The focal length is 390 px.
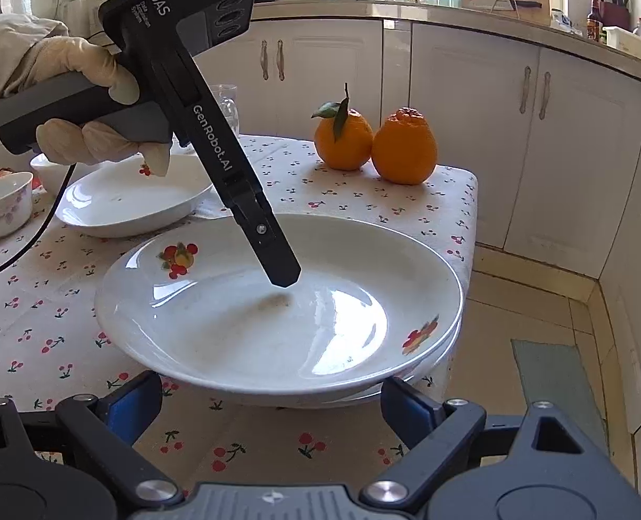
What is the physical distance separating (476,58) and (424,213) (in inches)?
33.56

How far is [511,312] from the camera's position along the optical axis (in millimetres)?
1126

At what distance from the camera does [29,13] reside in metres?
1.228

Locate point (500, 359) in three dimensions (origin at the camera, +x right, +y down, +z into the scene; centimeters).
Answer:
(49.4, 25.9, 96.2)

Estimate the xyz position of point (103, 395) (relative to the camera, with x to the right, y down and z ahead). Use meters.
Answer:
(-0.123, 0.077, 0.190)

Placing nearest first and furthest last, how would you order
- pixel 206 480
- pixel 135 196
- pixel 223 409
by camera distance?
pixel 206 480
pixel 223 409
pixel 135 196

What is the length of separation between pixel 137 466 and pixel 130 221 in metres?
0.291

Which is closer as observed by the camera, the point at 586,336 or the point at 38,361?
the point at 38,361

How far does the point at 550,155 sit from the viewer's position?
1.012 meters

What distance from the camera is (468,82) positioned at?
101.5 centimetres

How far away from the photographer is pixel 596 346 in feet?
3.226

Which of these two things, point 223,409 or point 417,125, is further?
point 417,125

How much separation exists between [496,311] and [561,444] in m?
1.172

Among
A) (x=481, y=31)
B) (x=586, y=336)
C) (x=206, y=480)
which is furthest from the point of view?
(x=586, y=336)

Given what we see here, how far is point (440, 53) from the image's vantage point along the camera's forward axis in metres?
1.004

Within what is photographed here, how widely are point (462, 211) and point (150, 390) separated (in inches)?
15.09

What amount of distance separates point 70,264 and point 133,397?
270mm

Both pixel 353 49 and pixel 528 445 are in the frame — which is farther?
pixel 353 49

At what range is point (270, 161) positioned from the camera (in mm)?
524

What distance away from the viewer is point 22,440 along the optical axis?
5.7cm

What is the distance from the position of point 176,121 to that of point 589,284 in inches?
55.28

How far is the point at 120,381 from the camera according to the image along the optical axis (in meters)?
0.201

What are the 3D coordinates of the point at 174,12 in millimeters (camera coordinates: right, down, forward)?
(-72, -135, 168)
